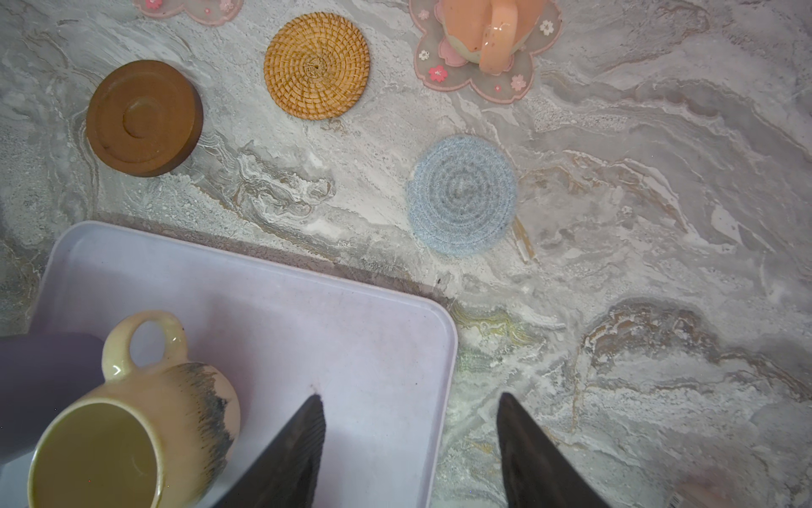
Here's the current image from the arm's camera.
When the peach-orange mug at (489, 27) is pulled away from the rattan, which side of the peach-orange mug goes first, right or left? right
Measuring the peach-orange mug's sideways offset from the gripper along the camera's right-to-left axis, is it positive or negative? negative
